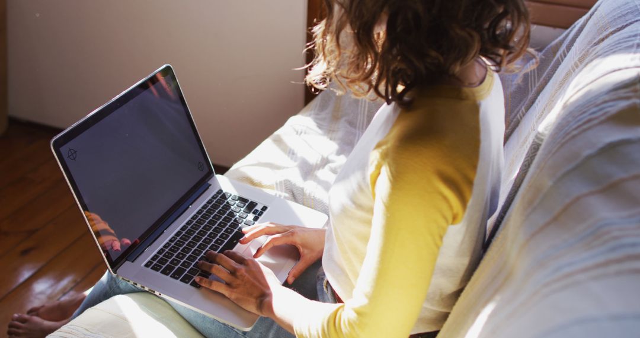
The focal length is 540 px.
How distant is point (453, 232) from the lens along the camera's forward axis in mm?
665

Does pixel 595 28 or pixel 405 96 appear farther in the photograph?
pixel 595 28

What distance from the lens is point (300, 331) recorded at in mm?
803

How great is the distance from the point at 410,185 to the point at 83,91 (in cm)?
198

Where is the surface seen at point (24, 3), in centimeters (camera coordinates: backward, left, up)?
(-211, 116, 65)

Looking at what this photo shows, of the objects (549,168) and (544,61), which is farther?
(544,61)

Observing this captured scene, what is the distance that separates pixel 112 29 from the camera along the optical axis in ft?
6.69

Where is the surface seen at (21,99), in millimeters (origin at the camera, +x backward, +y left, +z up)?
(-2346, 1305, 301)

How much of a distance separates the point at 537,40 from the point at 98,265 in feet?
5.10

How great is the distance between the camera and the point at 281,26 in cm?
184

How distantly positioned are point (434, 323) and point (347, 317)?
188 millimetres

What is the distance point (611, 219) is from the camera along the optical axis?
1.55 feet

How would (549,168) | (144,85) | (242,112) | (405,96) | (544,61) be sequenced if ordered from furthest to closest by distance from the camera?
(242,112), (544,61), (144,85), (405,96), (549,168)

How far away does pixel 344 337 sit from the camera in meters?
0.71

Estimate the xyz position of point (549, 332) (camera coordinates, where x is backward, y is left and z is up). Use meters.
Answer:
(-0.45, -0.19, -0.14)

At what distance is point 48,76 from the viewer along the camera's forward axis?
2242 mm

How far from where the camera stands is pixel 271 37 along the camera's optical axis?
73.6 inches

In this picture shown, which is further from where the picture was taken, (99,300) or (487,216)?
(99,300)

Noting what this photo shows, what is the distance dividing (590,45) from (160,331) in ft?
3.10

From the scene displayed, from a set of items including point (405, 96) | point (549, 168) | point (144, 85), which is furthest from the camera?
point (144, 85)

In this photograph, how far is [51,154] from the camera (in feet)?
7.30

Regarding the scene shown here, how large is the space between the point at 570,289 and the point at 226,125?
176 cm

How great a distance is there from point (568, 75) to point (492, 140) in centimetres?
43
